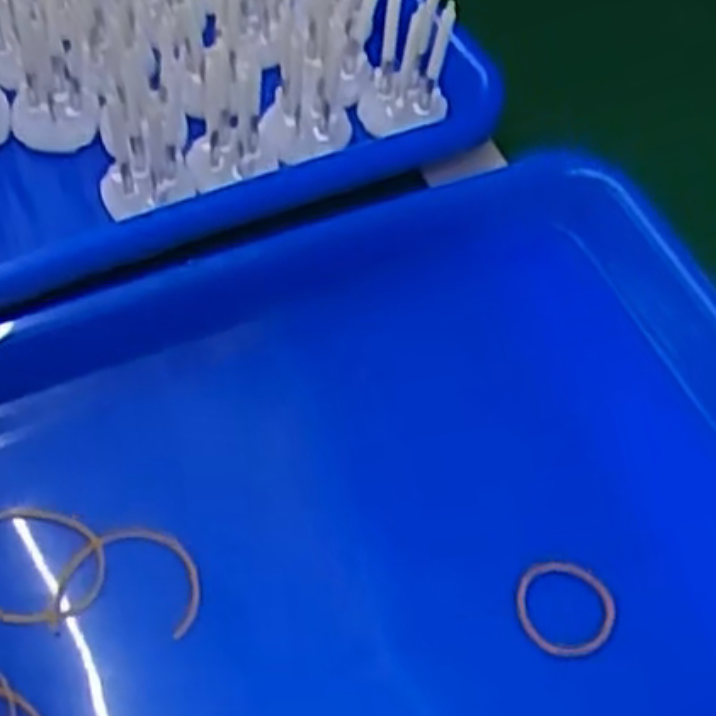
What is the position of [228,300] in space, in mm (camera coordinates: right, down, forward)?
(-48, -22, 415)

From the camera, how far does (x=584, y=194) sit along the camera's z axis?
1.493 feet

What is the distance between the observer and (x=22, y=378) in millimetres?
389

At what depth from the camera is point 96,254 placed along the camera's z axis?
1.323 feet

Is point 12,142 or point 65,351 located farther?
point 12,142

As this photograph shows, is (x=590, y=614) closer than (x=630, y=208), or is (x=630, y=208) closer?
(x=590, y=614)

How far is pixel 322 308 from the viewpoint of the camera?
0.43 meters

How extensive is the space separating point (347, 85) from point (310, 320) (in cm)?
11.6

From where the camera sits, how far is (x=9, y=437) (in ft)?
1.29

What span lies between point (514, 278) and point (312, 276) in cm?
7.9

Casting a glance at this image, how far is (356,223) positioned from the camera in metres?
0.43

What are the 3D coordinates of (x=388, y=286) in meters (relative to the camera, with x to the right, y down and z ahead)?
(0.011, -0.027, 0.434)

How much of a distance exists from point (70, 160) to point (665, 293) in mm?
240

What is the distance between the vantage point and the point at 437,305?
0.44 meters

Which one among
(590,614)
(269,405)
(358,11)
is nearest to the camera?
(590,614)

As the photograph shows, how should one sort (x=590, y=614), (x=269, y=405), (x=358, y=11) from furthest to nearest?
(x=358, y=11)
(x=269, y=405)
(x=590, y=614)

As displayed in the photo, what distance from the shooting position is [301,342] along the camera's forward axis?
426mm

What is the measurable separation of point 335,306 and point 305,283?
0.01 m

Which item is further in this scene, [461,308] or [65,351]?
[461,308]

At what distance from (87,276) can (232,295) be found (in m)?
0.05

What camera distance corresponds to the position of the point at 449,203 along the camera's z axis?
44.0 cm

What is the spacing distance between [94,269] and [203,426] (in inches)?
2.82

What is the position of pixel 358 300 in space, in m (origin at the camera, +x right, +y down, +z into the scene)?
(0.000, -0.022, 0.431)
